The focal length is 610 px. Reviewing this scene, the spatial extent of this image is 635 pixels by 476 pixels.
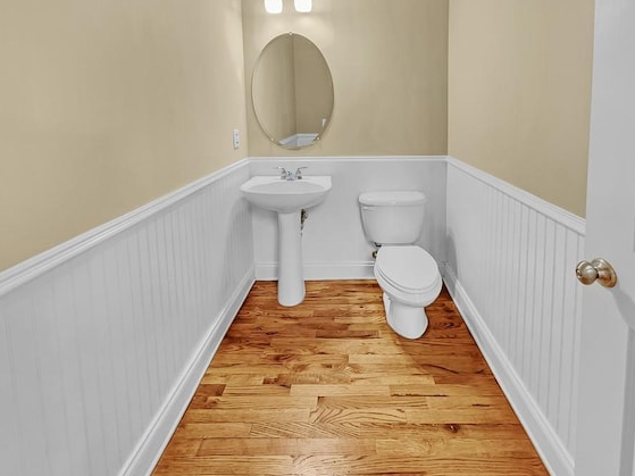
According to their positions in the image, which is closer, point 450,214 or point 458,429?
point 458,429

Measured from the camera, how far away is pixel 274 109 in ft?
13.1

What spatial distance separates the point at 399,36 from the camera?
3.87 metres

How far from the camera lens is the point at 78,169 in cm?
159

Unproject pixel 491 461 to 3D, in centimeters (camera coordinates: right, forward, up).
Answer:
(58, 200, -74)

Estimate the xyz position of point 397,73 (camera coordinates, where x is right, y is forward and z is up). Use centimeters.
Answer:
(51, 391, 105)

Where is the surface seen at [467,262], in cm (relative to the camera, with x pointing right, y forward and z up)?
(84, 338, -14)

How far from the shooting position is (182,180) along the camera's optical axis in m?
2.54

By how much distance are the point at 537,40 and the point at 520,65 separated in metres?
0.21

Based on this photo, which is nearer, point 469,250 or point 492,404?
point 492,404

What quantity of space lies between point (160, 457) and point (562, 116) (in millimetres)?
1733

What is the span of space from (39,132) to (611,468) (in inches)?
53.6

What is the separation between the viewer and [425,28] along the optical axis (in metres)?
3.85

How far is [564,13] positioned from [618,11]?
95cm

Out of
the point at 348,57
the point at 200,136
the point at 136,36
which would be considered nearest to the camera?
the point at 136,36

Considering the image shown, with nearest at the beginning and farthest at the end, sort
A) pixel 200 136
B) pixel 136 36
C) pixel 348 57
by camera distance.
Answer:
pixel 136 36 < pixel 200 136 < pixel 348 57

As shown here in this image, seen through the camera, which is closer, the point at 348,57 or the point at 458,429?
the point at 458,429

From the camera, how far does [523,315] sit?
226 centimetres

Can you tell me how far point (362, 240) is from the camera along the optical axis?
13.7ft

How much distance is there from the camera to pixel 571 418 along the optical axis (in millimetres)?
1754

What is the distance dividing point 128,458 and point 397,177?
105 inches

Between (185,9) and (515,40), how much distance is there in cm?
137

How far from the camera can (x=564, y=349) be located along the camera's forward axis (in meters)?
1.82
